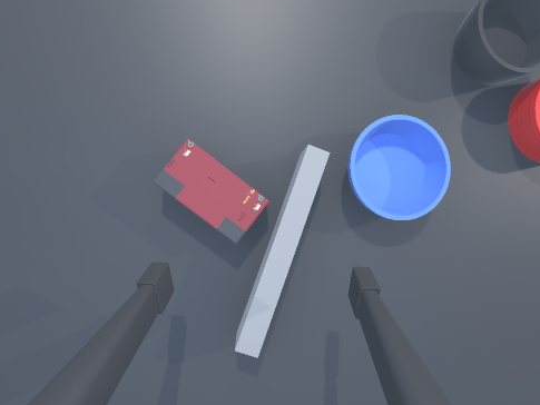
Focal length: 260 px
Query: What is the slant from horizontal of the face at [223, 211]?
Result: 0°
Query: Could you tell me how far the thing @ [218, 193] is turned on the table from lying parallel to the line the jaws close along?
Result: 36°
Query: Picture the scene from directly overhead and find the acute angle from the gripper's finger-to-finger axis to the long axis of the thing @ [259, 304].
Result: 71°
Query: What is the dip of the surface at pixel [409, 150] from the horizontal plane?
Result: 1°
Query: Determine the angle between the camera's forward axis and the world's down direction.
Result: 6°
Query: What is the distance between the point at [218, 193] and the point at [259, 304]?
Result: 7 cm
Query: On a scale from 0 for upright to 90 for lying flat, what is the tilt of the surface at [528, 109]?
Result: 0°
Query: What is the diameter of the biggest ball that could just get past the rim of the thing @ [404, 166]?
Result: 6 cm
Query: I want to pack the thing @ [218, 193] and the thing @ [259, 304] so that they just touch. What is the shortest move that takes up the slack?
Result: 1 cm
